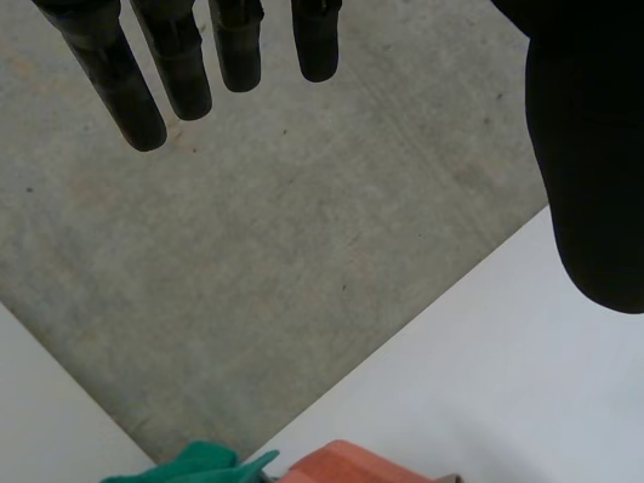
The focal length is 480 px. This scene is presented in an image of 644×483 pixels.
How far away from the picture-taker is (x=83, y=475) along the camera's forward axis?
53.0cm

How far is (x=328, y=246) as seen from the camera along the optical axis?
2.182ft

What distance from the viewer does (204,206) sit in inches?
25.43

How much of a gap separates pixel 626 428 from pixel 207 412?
532 millimetres

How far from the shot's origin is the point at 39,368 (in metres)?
0.593

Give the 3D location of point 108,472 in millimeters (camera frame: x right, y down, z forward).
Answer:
(-255, 277, 564)

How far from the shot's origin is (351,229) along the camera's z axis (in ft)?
2.187

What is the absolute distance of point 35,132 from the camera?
62.0 centimetres

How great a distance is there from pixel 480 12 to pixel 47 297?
0.708 metres

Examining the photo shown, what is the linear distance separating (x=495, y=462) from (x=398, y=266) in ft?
1.202

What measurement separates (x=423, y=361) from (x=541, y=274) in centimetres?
16.2

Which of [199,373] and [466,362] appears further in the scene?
[199,373]

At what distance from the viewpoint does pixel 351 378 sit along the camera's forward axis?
0.658 m

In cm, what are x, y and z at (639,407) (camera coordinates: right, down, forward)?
(19.6, 10.2, 28.6)

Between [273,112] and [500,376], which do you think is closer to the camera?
[500,376]

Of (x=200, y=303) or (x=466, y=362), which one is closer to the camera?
(x=466, y=362)

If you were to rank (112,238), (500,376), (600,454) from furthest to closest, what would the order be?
(112,238) → (500,376) → (600,454)

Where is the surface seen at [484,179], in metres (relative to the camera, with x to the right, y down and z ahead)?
(0.233, -0.089, 0.679)

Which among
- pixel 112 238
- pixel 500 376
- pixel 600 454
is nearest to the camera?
pixel 600 454

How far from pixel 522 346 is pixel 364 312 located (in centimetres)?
27.6

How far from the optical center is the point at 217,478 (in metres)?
0.480

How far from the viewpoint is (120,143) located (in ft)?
2.069

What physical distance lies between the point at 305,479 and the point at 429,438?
0.369ft
